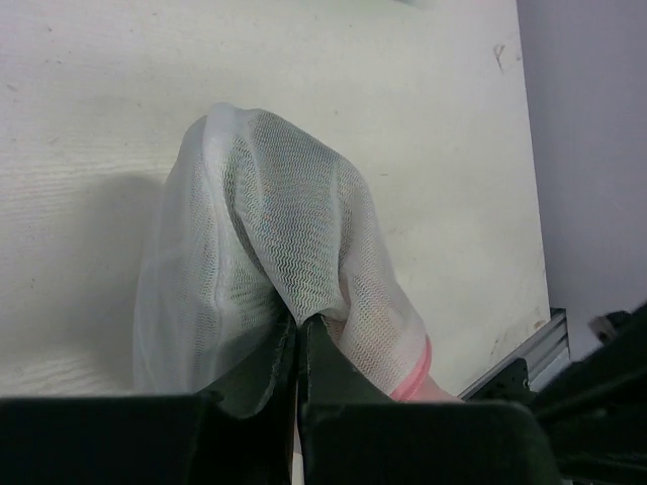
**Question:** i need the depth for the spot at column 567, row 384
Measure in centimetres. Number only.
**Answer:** 14.5

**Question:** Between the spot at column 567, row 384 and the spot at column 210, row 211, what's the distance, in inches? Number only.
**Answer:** 5.7

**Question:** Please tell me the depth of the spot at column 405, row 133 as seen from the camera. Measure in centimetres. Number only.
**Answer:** 42.5

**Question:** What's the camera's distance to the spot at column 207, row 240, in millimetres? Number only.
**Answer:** 138

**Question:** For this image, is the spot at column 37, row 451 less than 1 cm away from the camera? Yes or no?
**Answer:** No.

